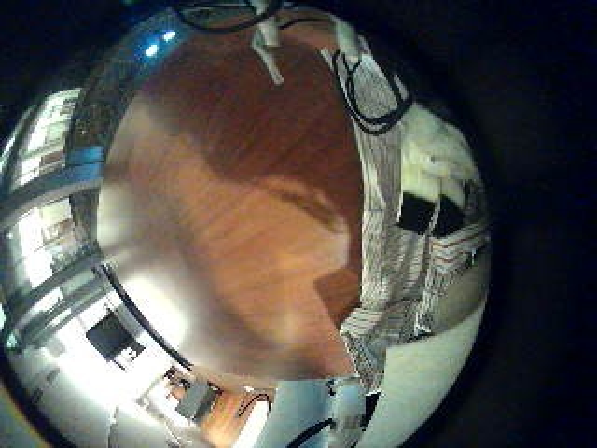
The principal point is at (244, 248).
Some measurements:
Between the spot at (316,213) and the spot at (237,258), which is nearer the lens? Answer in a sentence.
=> Pretty sure it's the spot at (316,213).
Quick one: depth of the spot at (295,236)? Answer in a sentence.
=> It's about 4.4 inches away.
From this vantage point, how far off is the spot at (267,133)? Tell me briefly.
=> Maybe 3.5 inches.
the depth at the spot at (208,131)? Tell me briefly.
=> Roughly 4.0 inches from the viewpoint.
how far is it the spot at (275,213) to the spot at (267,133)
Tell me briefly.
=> 2.6 inches
